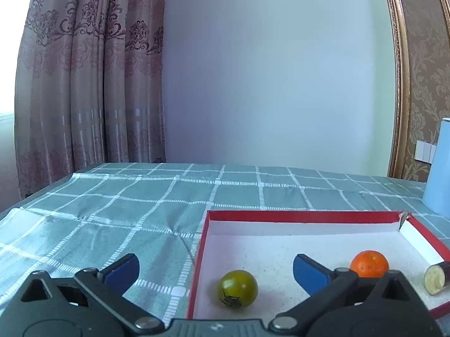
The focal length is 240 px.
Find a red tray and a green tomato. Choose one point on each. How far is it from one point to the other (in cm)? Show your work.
Red tray: pixel (302, 216), depth ≈ 29.9 cm
Green tomato: pixel (237, 289), depth ≈ 17.9 cm
Gap in the image plane ≈ 10.9 cm
Depth gap = 29.9 − 17.9 = 12.0 cm
Distance = √(gap in the image plane² + depth gap²) = √(10.9² + 12.0²) = 16.2 cm
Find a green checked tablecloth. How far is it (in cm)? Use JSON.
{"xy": [129, 201], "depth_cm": 40.4}
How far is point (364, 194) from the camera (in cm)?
46.1
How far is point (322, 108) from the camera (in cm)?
97.9
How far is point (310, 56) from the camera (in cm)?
90.7
